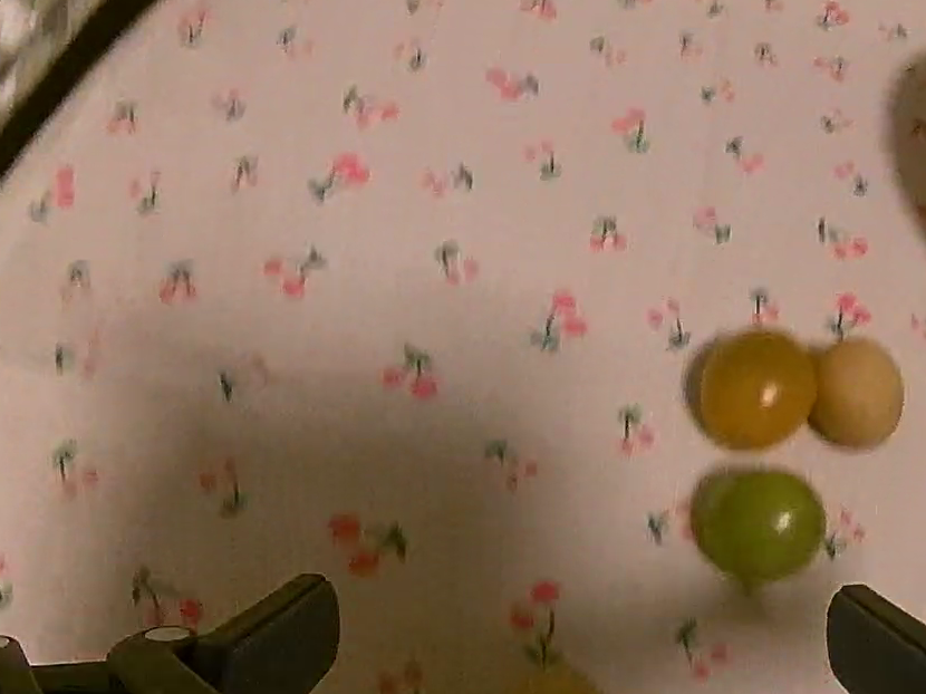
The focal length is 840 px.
Prompt: Drag the green fruit at (760, 523) horizontally toward the nearest side edge of the frame. Which of its sides is at the back, left or right?
(A) left (B) right
Response: (A) left

Prompt: With x growing to the right, is centre_x minus the green fruit at (760, 523)'s x less than zero?
(A) yes (B) no
Response: (A) yes

